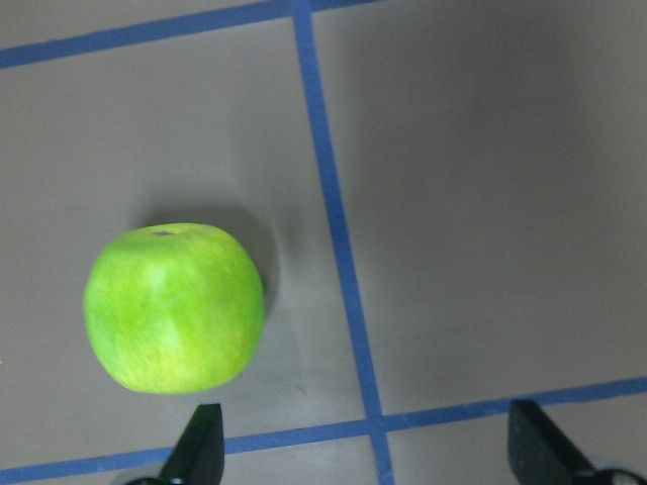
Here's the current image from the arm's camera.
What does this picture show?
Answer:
A bright green apple-like object sits on a grey surface marked with blue lines, with dark gripper fingers at the bottom edge.
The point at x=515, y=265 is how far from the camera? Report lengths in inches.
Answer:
10.4
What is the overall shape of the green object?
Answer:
Roughly round
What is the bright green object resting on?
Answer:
It is resting on a grey surface with blue lines.
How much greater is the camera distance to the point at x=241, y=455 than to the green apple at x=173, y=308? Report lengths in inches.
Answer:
2.9
